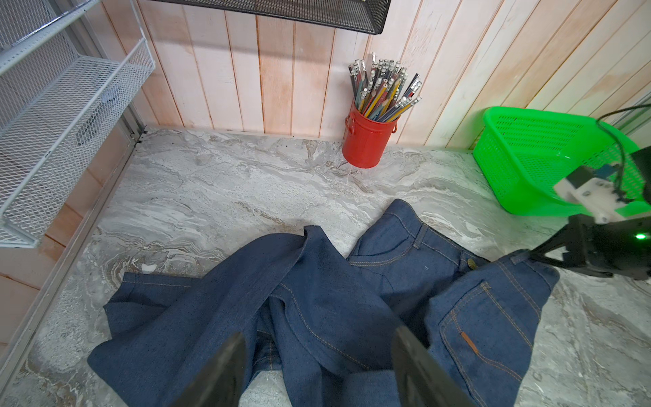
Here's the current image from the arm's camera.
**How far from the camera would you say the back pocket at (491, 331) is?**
The back pocket at (491, 331) sits about 347 mm away.

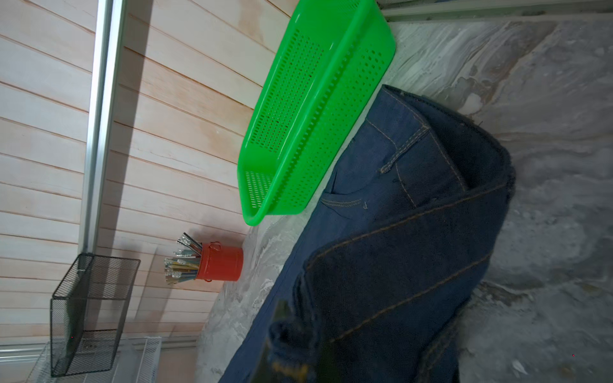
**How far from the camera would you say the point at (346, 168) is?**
The point at (346, 168) sits about 316 mm away.

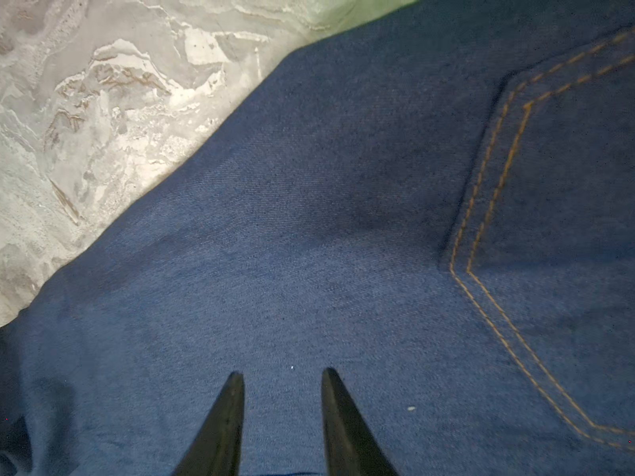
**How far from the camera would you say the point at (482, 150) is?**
The point at (482, 150) sits about 106 mm away.

